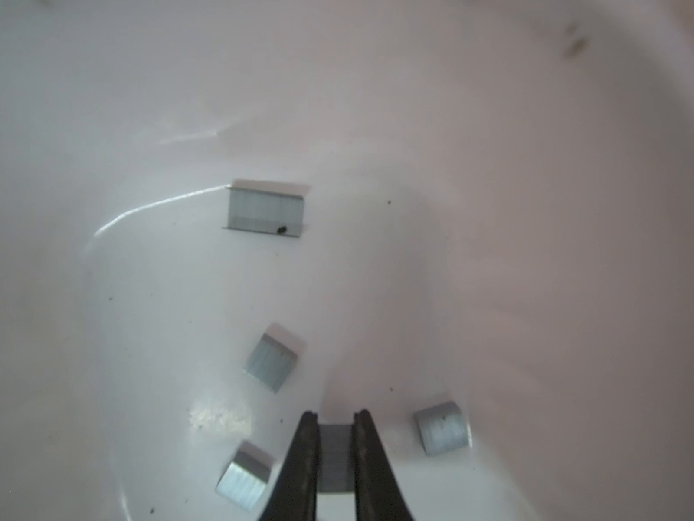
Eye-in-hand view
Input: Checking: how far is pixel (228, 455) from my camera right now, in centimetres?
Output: 10.2 centimetres.
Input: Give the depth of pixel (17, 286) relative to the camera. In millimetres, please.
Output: 77 millimetres.
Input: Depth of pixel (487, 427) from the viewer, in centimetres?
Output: 10.3 centimetres.
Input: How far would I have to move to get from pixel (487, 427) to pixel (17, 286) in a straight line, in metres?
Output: 0.151 metres.
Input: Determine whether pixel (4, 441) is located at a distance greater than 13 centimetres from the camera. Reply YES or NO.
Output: NO.
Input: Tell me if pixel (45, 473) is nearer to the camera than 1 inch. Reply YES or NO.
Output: NO.
